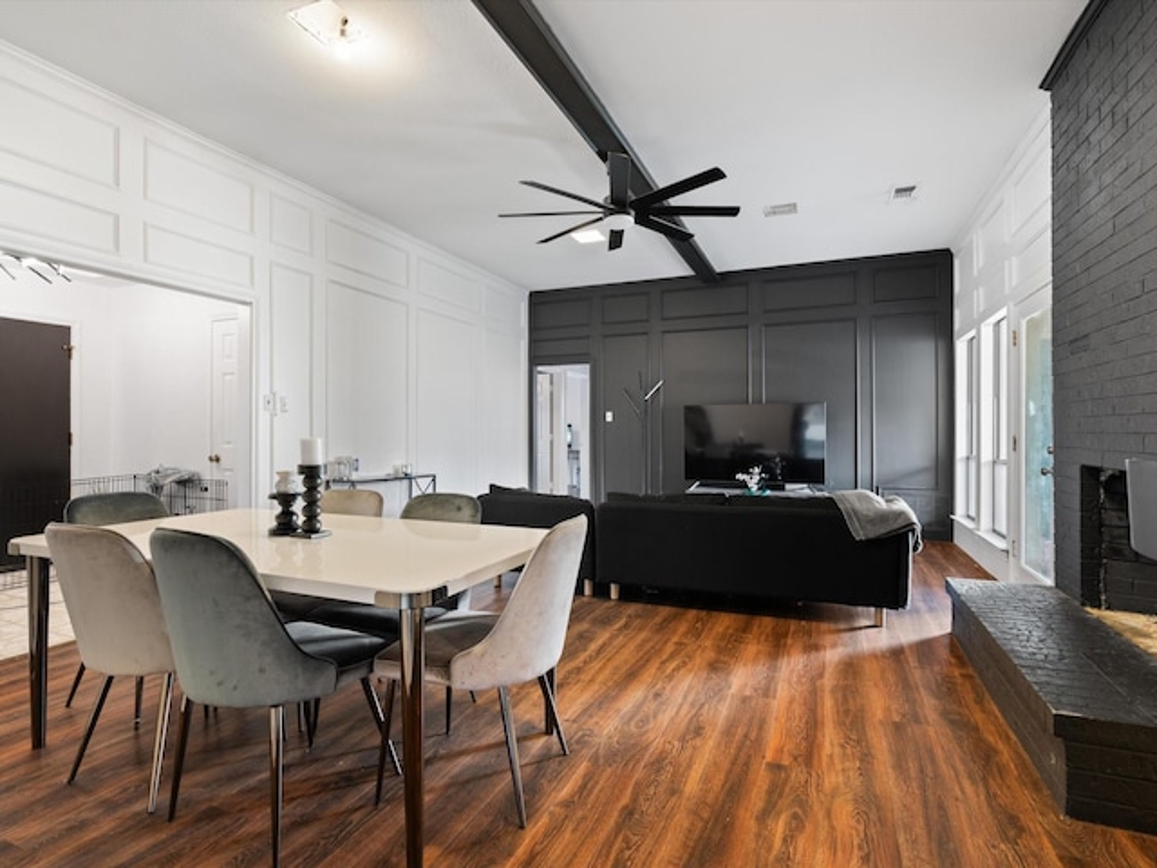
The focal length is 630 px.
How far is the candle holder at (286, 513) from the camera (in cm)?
232.8
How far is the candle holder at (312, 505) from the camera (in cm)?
229.5
